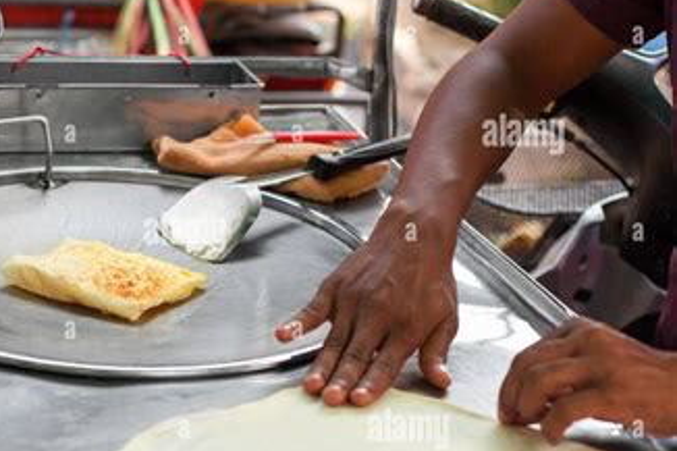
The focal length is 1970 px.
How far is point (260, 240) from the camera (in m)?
2.049
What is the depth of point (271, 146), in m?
2.210
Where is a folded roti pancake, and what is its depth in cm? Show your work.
Pixel: (102, 279)
Opposite edges: (3, 269), (202, 287)
Span in the image = sqrt((202 - 3)^2 + (287 - 269)^2) = 200 px
Actual span ≈ 19.0 cm
Distance from the camera = focal length * actual span / span in the image = 1970 * 19.0 / 200 = 187.2 cm
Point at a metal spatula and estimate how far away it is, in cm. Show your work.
Pixel: (244, 200)
Opposite edges: (165, 237), (410, 136)
Span in the image = sqrt((410 - 165)^2 + (237 - 136)^2) = 265 px
Actual span ≈ 27.4 cm
Distance from the camera = focal length * actual span / span in the image = 1970 * 27.4 / 265 = 203.7 cm
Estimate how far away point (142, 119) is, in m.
2.262
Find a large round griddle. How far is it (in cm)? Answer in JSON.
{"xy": [82, 339], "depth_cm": 180.3}
